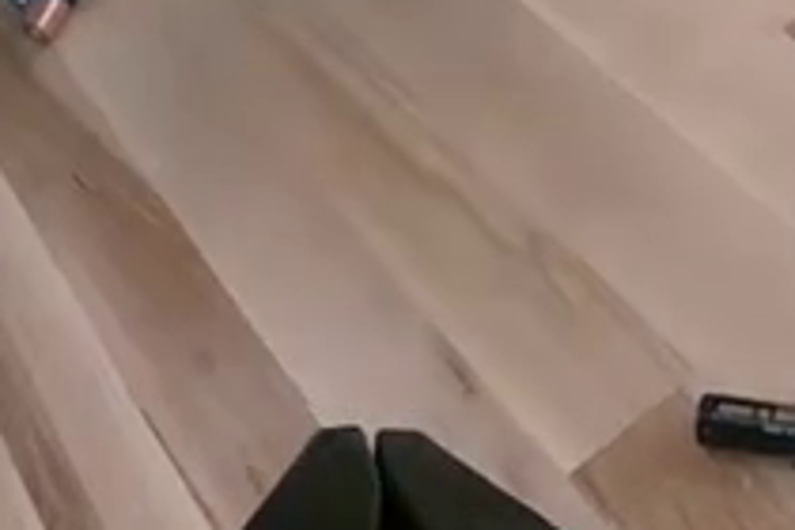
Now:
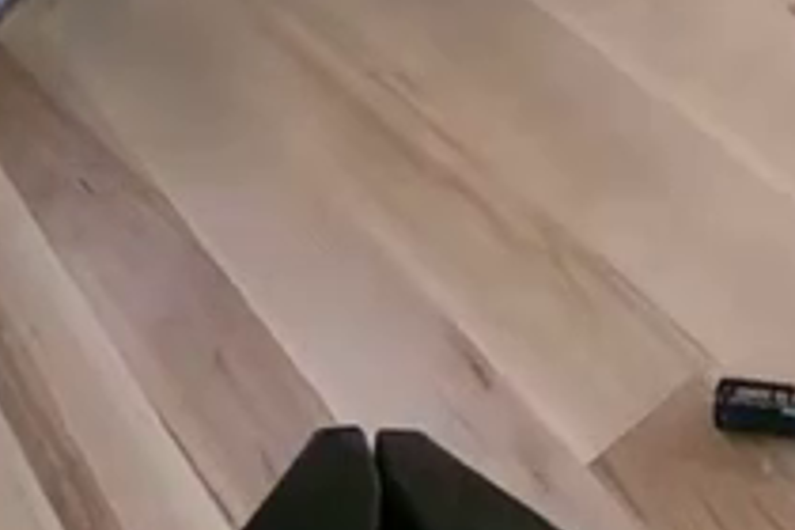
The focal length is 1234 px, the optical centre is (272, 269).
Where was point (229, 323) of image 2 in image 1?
[215, 321]
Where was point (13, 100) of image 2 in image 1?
[7, 90]
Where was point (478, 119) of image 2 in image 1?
[472, 126]
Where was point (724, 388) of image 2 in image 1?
[707, 403]
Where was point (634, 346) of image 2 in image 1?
[618, 359]
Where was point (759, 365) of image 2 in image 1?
[742, 381]
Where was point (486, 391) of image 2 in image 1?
[469, 398]
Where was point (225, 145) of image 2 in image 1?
[217, 143]
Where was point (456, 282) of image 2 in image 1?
[443, 288]
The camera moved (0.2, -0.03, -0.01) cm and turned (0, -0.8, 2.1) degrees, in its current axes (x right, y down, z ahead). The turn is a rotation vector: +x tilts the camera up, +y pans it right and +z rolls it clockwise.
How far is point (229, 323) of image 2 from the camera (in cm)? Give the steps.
Same point in image 1: (215, 321)
Lens distortion: small
Corrected for the turn = (215, 321) rotated by (0, 0.8, -2.1) degrees = (234, 323)
Shift in x = 234 - 229 = 5 px, too small to triangulate
Depth ~ 39.1 cm
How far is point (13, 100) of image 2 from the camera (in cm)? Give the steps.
Same point in image 1: (7, 90)
Lens distortion: small
Corrected for the turn = (7, 90) rotated by (0, 0.8, -2.1) degrees = (19, 100)
Shift in x = 19 - 13 = 6 px, too small to triangulate
Depth ~ 48.7 cm
